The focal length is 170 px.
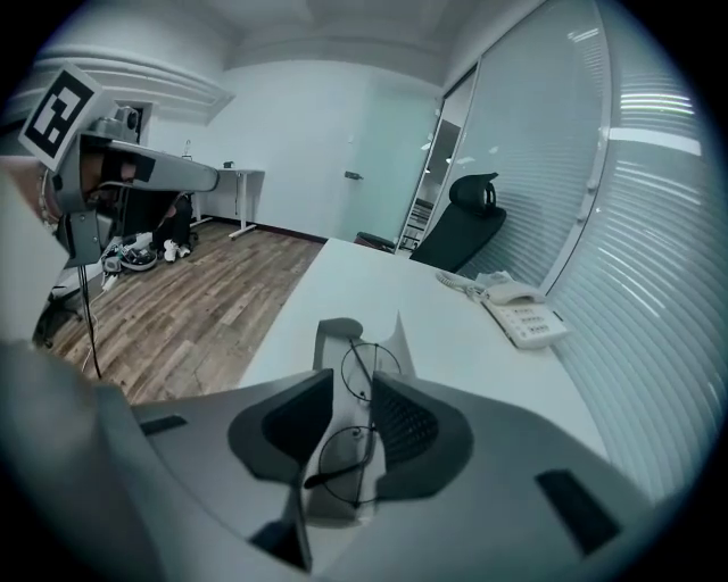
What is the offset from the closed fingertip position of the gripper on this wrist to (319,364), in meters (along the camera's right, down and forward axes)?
(-0.033, 0.022, 0.056)

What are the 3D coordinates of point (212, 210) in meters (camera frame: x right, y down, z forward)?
(-2.516, -1.352, 2.264)

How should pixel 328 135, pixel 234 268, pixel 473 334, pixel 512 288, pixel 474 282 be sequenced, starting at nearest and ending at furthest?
1. pixel 473 334
2. pixel 512 288
3. pixel 474 282
4. pixel 234 268
5. pixel 328 135

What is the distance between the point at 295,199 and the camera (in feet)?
7.14

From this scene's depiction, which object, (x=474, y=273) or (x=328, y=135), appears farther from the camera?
(x=328, y=135)

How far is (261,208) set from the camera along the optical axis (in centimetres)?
225.0

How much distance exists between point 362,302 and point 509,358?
277 millimetres

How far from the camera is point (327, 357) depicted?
0.17 metres

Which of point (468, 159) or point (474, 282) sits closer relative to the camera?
point (474, 282)

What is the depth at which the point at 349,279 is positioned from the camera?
0.32 metres

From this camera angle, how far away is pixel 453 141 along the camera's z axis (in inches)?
62.88

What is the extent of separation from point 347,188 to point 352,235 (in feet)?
2.17

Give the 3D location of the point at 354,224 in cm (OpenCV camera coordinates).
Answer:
(-6.2, -91.3, 232.4)

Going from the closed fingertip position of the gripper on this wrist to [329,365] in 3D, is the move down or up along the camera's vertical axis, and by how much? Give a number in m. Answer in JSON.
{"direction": "down", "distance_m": 0.024}

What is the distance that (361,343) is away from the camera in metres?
0.19

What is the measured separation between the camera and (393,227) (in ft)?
7.59

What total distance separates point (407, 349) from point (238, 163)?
10.269ft

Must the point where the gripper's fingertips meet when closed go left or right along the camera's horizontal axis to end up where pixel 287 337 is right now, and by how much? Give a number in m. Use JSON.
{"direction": "left", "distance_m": 0.073}

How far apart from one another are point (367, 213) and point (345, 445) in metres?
2.43

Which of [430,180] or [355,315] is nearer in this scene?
[355,315]

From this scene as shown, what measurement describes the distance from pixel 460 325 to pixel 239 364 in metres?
1.09

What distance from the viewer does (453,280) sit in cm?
42.5

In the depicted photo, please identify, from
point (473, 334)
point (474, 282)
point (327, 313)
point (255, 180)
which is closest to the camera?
point (327, 313)

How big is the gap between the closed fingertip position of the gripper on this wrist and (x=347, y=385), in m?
0.05

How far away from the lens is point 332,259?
1.198 ft

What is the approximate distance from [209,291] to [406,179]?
8.196 feet

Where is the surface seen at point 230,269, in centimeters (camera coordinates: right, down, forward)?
(-127.2, -19.3, 146.8)
